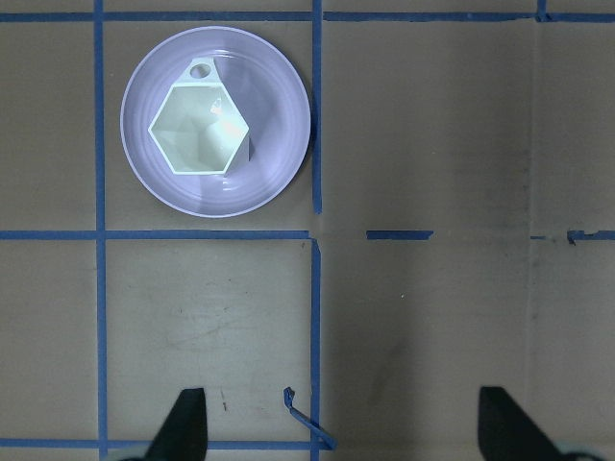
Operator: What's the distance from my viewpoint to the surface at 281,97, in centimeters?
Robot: ~48.4 centimeters
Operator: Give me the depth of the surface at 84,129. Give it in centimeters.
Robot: ~49.4 centimeters
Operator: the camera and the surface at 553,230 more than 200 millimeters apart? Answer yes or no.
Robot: yes
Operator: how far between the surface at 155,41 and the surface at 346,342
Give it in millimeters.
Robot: ~396 millimeters
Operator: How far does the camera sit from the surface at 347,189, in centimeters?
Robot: ~49.5 centimeters
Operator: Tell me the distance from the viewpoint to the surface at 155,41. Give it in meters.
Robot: ~0.490 meters
